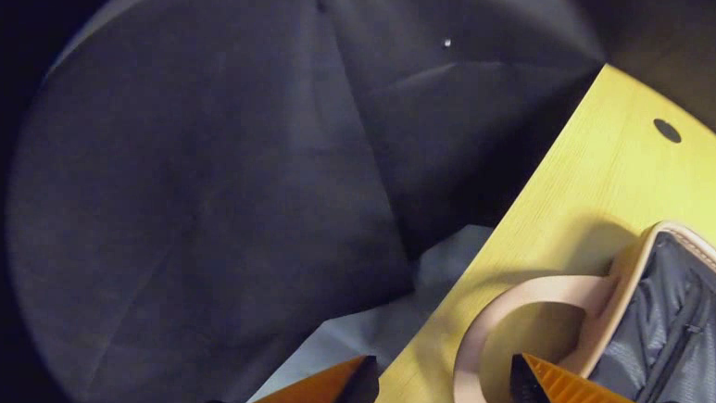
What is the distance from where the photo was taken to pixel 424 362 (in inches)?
7.15

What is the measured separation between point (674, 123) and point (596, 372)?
482 mm

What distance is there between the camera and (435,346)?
0.616 feet

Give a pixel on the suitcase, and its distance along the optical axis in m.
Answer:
(680, 323), 0.099 m

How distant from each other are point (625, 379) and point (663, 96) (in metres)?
0.56

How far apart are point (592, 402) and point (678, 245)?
190mm

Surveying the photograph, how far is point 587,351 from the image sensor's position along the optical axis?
11.5 centimetres

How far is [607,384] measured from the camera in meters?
0.10

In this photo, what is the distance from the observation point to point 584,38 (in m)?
0.33

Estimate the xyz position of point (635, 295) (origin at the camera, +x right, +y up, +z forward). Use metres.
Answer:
(0.182, -0.072, 0.124)

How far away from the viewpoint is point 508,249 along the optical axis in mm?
220

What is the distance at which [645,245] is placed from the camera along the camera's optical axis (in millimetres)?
129

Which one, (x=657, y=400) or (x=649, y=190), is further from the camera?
(x=649, y=190)

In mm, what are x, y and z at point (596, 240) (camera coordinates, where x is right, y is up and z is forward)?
(214, -38, 204)

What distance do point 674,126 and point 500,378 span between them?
0.51m

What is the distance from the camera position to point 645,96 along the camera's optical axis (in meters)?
0.30

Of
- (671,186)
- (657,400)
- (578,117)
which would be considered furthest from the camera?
(578,117)

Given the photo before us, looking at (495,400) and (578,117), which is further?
(578,117)
